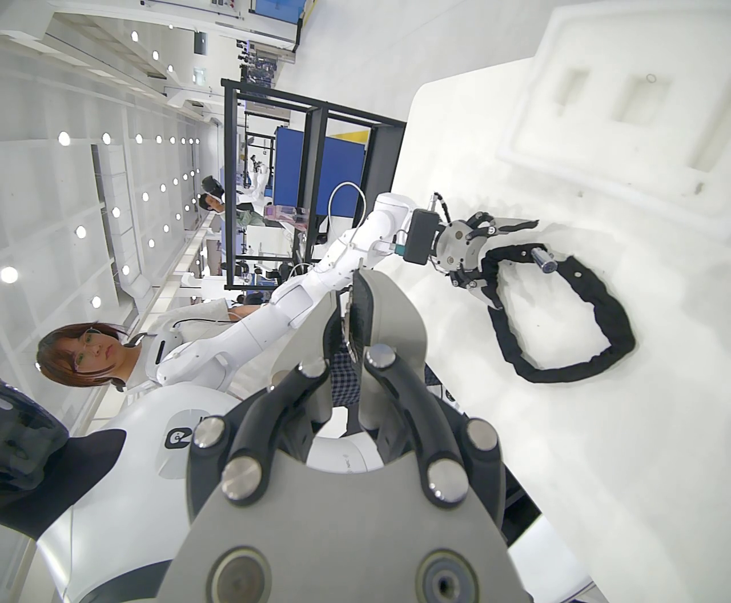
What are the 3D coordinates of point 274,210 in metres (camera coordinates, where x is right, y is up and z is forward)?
(-0.318, 0.321, 1.089)

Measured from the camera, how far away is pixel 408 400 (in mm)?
71

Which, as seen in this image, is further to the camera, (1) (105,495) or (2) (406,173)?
(2) (406,173)

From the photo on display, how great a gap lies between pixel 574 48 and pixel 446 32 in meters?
1.68

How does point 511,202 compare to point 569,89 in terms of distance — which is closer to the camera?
point 569,89

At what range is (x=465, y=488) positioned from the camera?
0.06m

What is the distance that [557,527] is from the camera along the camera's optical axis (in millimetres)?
353

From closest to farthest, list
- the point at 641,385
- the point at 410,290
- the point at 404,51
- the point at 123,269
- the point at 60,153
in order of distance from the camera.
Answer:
the point at 641,385, the point at 410,290, the point at 404,51, the point at 60,153, the point at 123,269

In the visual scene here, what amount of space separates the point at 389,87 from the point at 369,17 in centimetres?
102.7

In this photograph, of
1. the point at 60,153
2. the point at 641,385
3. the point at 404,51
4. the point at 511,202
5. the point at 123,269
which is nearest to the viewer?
the point at 641,385

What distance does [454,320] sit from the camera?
0.56 m

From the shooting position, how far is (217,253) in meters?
5.22

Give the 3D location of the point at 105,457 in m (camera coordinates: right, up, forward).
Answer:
(-0.305, -0.204, 0.317)

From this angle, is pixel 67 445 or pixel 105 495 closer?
pixel 105 495

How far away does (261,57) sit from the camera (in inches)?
198.96

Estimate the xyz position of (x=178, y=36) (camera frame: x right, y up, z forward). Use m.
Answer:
(-3.508, 5.128, 5.059)

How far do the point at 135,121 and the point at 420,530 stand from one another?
20.963ft

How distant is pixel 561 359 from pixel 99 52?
19.689 ft

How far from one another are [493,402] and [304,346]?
48.8 centimetres

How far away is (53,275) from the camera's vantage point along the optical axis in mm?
2865

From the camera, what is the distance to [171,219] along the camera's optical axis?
5482 millimetres

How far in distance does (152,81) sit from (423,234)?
24.177 feet

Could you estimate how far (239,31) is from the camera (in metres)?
4.18
